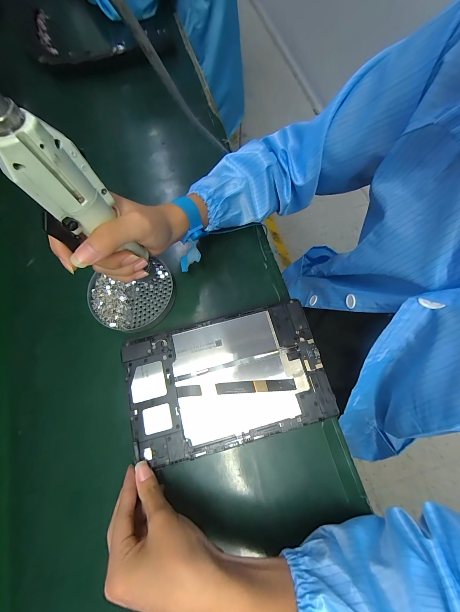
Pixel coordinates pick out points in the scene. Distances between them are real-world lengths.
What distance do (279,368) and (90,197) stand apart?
25.4cm

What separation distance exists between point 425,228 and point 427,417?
0.187 metres

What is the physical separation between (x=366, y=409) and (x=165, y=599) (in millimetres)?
346

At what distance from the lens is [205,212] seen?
0.292 metres

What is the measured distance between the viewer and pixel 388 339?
0.879ft

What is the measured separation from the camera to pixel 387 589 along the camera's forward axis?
190 millimetres

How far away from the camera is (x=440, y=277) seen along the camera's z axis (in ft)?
0.659

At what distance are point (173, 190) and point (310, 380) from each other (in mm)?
360

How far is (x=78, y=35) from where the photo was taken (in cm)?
63.5

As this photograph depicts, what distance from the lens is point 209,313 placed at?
1.068 feet

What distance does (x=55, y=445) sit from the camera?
0.318 meters

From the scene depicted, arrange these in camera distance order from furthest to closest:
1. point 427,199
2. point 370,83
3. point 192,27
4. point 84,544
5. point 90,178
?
point 192,27 → point 84,544 → point 370,83 → point 427,199 → point 90,178

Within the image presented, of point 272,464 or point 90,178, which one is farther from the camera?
point 272,464

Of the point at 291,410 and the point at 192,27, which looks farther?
the point at 192,27

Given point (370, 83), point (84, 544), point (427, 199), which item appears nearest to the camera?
point (427, 199)

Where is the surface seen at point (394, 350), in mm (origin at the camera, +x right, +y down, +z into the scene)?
(194, 53, 276)

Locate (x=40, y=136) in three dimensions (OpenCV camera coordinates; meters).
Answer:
(-0.106, -0.095, 0.131)

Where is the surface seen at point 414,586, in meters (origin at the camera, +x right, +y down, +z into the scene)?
(0.152, 0.232, 0.194)

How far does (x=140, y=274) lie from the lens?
0.821 ft

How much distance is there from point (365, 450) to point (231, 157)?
1.876 feet

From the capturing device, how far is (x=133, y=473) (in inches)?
9.96

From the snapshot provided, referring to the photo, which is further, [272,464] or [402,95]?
[272,464]

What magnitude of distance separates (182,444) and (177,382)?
2.70 inches
